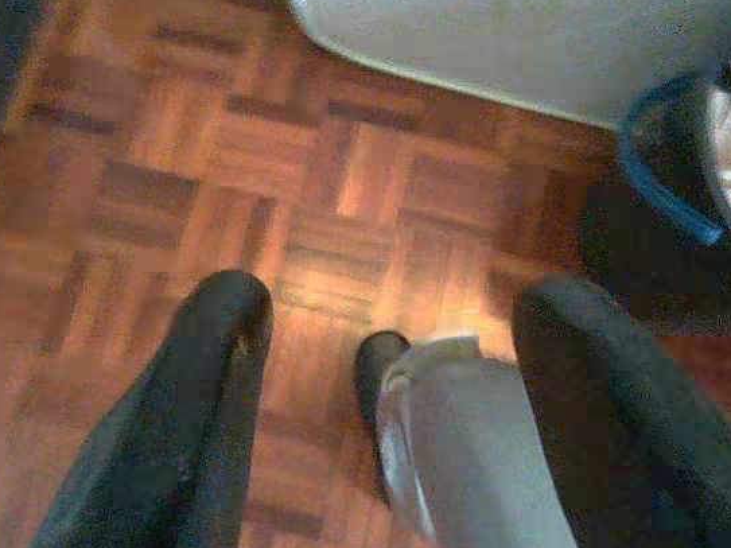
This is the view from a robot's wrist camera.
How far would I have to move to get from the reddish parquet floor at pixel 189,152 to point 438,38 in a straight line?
12.6 inches
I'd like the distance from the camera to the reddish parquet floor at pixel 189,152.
26.1 inches
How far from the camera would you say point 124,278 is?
25.1 inches
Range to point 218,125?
26.3 inches
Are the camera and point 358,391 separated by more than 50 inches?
no
